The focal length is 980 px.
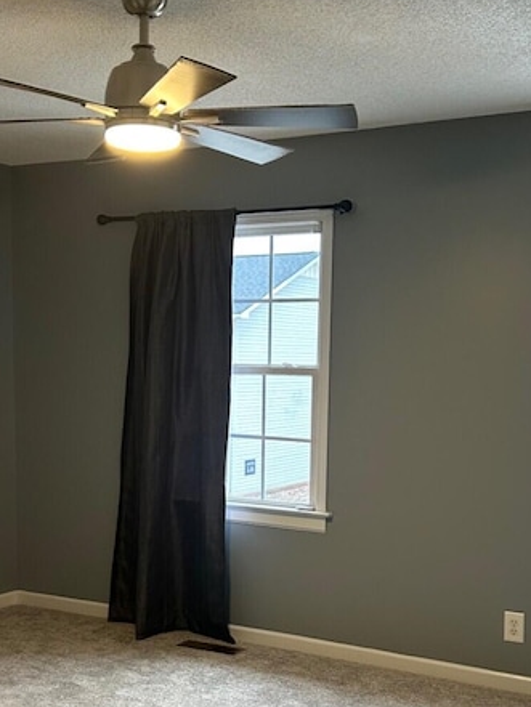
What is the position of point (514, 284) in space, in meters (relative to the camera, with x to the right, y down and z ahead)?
(1.05, -0.29, 4.22)

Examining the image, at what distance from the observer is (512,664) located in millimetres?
4186

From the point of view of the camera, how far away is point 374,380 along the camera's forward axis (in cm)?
451

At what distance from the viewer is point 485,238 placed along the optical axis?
169 inches

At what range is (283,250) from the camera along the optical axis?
15.8ft

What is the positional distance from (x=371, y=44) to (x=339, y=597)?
249 centimetres

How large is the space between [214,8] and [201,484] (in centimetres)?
244

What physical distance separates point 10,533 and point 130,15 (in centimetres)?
336

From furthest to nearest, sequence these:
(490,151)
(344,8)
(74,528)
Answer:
(74,528) > (490,151) > (344,8)

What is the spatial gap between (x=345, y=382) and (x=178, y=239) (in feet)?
3.68

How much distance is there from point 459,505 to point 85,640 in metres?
1.97

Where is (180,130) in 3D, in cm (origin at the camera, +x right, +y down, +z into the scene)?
(-25, -65, 299)

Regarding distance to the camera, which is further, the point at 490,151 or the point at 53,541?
the point at 53,541

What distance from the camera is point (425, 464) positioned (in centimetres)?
439

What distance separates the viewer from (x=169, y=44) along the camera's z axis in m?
3.38

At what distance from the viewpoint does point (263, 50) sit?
3.45 meters

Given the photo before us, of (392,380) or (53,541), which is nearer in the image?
(392,380)

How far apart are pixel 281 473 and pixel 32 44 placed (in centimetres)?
232

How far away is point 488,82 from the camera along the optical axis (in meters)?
3.77

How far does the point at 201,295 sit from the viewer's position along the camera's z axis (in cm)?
484

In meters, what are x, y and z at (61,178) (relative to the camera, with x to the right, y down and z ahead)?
(-1.10, -0.93, 5.40)

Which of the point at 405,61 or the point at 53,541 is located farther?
the point at 53,541

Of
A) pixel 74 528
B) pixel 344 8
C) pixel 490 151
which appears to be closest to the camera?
pixel 344 8
